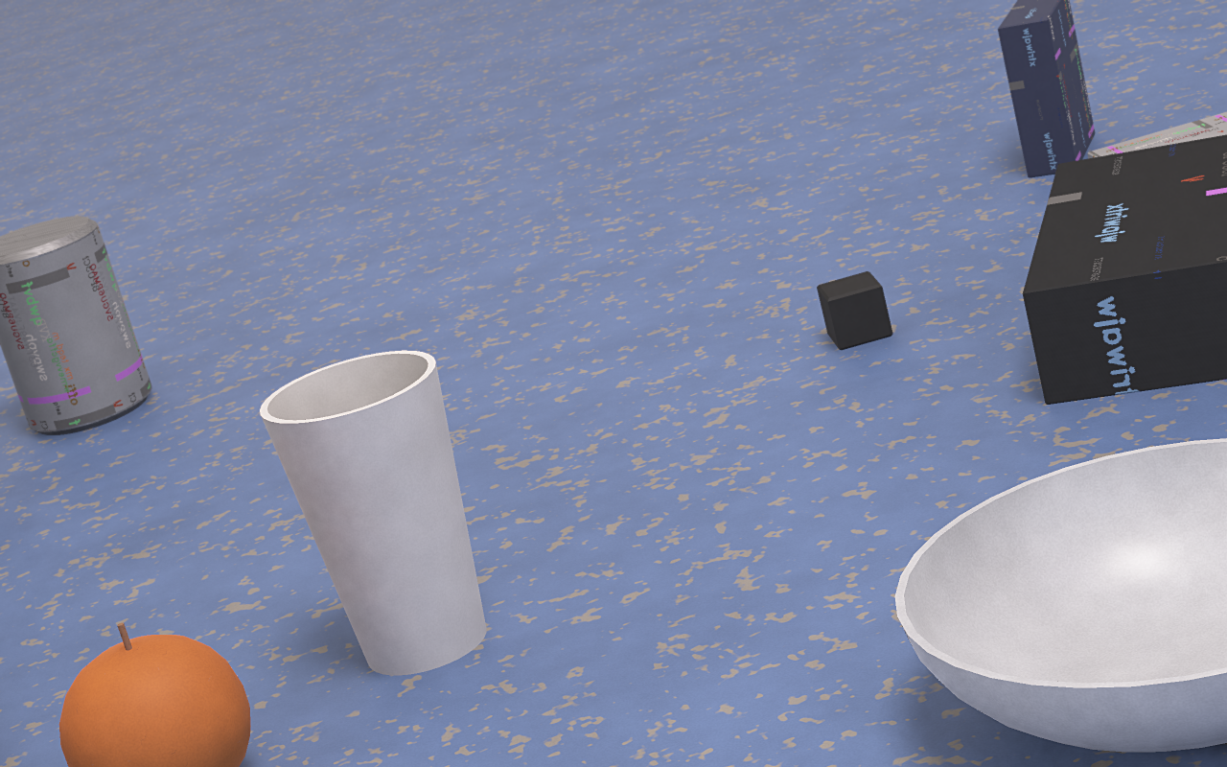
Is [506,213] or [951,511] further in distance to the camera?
[506,213]

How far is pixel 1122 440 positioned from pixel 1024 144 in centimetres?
41.4

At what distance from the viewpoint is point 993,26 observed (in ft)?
5.808

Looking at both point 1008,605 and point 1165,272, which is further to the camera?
point 1165,272

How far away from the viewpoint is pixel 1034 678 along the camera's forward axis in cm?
80.8

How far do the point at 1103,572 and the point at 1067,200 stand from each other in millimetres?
331

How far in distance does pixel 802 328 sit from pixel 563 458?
0.164m

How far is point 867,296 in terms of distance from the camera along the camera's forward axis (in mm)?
1177

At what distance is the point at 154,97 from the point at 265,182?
0.568m

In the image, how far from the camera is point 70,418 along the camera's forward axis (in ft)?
4.519

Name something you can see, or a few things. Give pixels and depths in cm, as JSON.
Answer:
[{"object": "cup", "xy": [383, 504], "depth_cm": 92.3}, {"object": "box", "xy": [1046, 83], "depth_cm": 135.6}]

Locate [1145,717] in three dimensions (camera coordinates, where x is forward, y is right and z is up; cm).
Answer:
(70.6, 15.5, -9.8)

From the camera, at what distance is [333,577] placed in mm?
951

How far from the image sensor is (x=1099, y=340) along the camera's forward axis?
1033mm

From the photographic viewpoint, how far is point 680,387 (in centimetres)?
119.3

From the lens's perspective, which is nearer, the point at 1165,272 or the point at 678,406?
the point at 1165,272

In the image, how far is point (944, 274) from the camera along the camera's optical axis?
125.5 centimetres

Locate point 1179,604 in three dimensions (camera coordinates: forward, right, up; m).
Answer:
(0.834, 0.195, -0.076)
